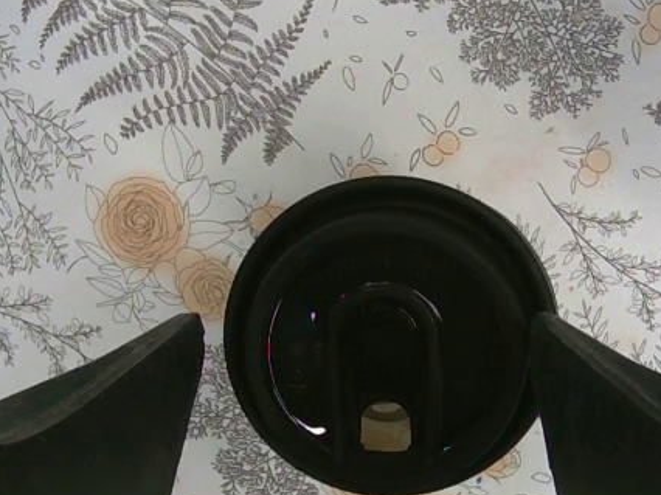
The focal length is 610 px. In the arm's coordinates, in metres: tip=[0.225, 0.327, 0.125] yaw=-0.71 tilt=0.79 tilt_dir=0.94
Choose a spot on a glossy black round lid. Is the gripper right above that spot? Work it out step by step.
Glossy black round lid: pixel (385, 298)
Where the gripper would land: (364, 328)
Offset right in the image ~ 0.006 m
Offset up in the image ~ 0.007 m
Image right, in the arm's axes = (cos(yaw), sin(yaw)) = (cos(-0.71), sin(-0.71)) = (0.758, -0.652)
Image up, in the arm's axes = (-sin(yaw), cos(yaw)) = (0.652, 0.758)
Move = offset right * image right + offset up * image up = 0.006 * (0.758, -0.652) + 0.007 * (0.652, 0.758) = (0.009, 0.001) m
Target = tip + move = (0.225, 0.327) + (0.009, 0.001) = (0.234, 0.328) m
Distance to move = sqrt(0.009**2 + 0.001**2) = 0.009 m
Lined up (within 0.02 m)? 0.009 < 0.02, so yes
